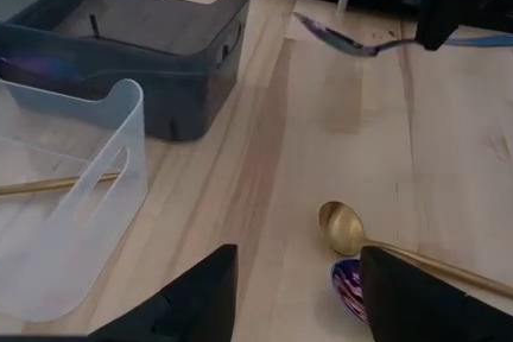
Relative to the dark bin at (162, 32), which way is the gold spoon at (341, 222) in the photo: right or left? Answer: Right.
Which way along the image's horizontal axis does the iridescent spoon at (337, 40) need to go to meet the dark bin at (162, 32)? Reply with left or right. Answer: Left.
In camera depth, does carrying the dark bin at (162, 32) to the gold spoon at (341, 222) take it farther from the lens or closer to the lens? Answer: Closer.
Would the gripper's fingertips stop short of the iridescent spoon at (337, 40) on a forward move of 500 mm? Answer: Nope.
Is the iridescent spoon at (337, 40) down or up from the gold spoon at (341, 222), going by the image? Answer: Up.
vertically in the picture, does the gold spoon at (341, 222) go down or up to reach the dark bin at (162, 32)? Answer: Up.
